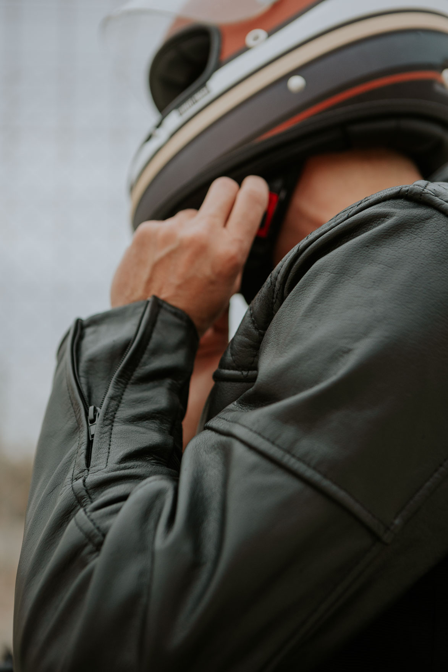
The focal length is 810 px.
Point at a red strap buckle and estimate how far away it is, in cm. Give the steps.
Pixel: (268, 215)
Opposite edges: (261, 237), (275, 193)
Size in the image = sqrt((275 - 261)^2 + (237 - 193)^2) = 46 px
True size: about 3.3 cm
Distance from the camera = focal length * true size / size in the image = 810 * 3.3 / 46 = 58.1 cm
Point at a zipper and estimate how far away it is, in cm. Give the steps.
Pixel: (87, 408)
Opposite edges: (86, 466), (144, 310)
Size in the image = sqrt((144 - 86)^2 + (466 - 310)^2) = 166 px
True size: about 9.0 cm
Distance from the camera = focal length * true size / size in the image = 810 * 9.0 / 166 = 43.9 cm
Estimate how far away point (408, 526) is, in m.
0.37
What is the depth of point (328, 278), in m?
0.40
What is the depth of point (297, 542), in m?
0.36
